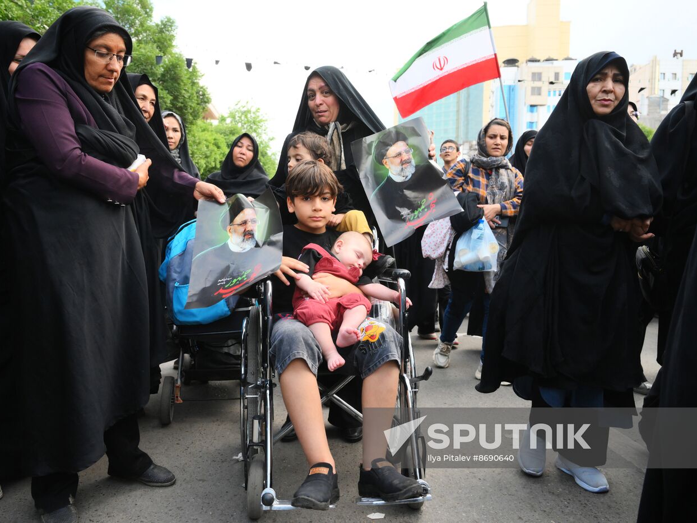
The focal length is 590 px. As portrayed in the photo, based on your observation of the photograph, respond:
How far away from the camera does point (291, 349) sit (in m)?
2.58

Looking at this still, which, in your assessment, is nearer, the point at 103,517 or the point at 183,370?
the point at 103,517

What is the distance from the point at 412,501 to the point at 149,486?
4.71 feet

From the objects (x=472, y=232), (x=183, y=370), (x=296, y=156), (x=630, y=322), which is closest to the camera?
(x=630, y=322)

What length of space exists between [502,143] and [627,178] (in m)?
2.43

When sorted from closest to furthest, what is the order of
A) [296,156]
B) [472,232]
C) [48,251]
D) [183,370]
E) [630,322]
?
1. [48,251]
2. [630,322]
3. [296,156]
4. [183,370]
5. [472,232]

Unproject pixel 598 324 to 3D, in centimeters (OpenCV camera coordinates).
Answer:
(124, 31, 293)

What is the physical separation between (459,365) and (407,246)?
4.38 ft

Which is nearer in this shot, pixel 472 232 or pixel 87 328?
pixel 87 328

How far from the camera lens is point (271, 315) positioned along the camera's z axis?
2839 millimetres

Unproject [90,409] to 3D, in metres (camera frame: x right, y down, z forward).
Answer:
(-1.12, 0.64, 2.52)

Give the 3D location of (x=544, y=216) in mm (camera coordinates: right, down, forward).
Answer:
(991, -226, 2990)

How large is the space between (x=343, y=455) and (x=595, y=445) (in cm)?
135

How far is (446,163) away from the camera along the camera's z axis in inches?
313

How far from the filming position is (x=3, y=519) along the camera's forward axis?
105 inches

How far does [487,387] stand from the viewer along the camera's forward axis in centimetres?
319

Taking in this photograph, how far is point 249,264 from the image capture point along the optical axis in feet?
9.19

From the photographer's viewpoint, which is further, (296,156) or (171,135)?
(171,135)

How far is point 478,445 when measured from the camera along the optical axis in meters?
3.55

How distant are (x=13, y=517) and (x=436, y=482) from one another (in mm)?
2050

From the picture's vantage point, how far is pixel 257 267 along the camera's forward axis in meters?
2.80

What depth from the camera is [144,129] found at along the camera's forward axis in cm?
316

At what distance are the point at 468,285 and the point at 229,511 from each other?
2994mm
